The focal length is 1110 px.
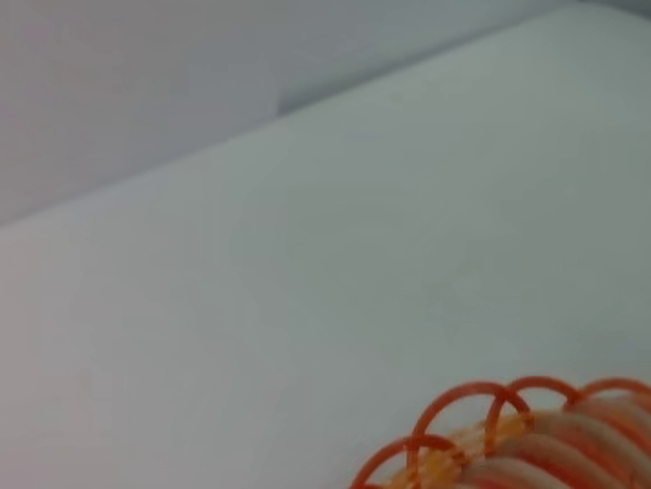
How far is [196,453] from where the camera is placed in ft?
1.198

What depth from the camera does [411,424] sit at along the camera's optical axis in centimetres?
39.2

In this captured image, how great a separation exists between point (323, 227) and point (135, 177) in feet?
0.299

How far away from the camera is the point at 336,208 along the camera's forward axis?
522 millimetres

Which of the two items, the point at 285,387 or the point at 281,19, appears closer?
the point at 285,387

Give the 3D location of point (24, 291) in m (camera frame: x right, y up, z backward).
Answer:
(-0.113, -0.018, -0.430)

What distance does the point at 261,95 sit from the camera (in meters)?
0.576

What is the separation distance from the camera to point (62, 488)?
0.345m

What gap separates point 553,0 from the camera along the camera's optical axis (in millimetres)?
835

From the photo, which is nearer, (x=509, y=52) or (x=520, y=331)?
(x=520, y=331)

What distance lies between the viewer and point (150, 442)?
0.367 metres

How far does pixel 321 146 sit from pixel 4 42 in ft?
0.638

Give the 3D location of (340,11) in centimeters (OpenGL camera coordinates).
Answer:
(0.8, 12.6, -60.2)

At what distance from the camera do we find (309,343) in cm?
42.6

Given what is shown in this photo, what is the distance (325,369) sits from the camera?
1.359ft

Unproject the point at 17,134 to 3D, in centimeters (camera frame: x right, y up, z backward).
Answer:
(-12.2, 4.4, -45.2)

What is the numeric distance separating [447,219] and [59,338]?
0.201 meters

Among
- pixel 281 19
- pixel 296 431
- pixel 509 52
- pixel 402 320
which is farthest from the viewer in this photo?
pixel 509 52

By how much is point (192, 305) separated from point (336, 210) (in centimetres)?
10.8

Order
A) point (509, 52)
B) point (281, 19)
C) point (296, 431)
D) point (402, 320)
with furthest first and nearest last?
point (509, 52), point (281, 19), point (402, 320), point (296, 431)

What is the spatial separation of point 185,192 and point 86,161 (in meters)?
0.047

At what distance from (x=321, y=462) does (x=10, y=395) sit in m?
0.106

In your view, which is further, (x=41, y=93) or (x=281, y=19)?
(x=281, y=19)
